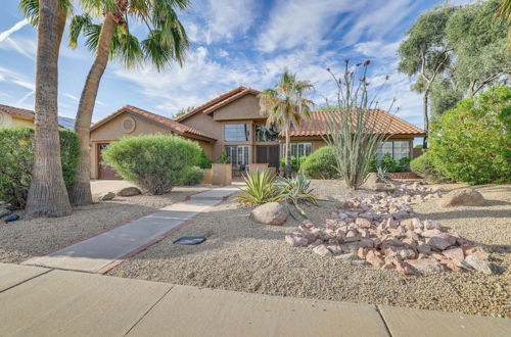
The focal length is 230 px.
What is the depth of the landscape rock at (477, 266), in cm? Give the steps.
Edges: (465, 258), (493, 270)
Real size: about 37.6 cm
Apparent size = sqrt((493 - 465)^2 + (270 - 258)^2) = 30 px
Depth = focal length * real size / apparent size = 230 * 37.6 / 30 = 288.3 cm
